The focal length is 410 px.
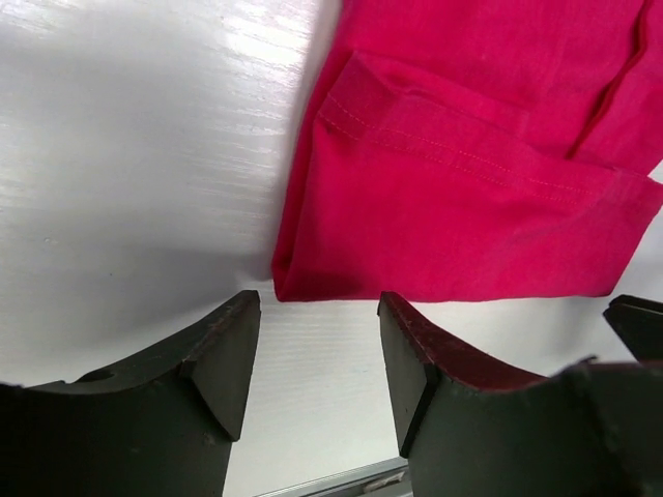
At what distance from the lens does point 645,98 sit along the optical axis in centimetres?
22.7

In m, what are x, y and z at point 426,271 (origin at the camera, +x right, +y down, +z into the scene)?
(0.043, 0.008, 0.192)

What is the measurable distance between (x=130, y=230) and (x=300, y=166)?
0.061m

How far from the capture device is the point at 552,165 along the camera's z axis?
8.09 inches

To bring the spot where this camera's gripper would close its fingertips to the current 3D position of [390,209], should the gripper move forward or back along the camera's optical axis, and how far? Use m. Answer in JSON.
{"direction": "forward", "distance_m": 0.023}

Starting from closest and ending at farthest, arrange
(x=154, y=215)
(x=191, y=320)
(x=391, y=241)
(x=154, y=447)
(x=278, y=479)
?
(x=154, y=447) → (x=154, y=215) → (x=191, y=320) → (x=391, y=241) → (x=278, y=479)

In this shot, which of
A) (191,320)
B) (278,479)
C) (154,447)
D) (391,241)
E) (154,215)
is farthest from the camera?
(278,479)

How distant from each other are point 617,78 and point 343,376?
0.212m

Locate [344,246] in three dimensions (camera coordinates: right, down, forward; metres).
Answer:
(0.004, -0.003, 0.165)

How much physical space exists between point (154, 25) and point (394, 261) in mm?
124

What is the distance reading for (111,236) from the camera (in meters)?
0.125

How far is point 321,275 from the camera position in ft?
0.543

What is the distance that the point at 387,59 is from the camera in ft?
0.466

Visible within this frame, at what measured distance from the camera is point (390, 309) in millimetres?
133

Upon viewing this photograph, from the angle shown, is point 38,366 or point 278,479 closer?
point 38,366

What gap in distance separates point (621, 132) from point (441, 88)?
0.140 m

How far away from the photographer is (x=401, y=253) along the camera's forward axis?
0.598ft

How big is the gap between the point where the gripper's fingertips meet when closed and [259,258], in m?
0.027

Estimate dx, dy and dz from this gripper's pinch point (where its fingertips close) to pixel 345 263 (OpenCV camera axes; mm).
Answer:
(10, -12, 19)

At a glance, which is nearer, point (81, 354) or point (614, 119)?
point (81, 354)

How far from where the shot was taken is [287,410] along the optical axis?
0.196 m

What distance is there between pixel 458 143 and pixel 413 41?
0.150ft

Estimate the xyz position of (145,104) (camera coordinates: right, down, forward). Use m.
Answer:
(-0.054, -0.043, 0.115)

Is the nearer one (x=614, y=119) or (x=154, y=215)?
(x=154, y=215)

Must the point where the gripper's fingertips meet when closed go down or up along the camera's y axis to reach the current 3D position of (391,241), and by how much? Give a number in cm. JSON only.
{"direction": "up", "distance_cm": 2.2}

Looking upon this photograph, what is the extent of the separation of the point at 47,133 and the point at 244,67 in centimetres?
5.8

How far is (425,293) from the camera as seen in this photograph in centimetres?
19.8
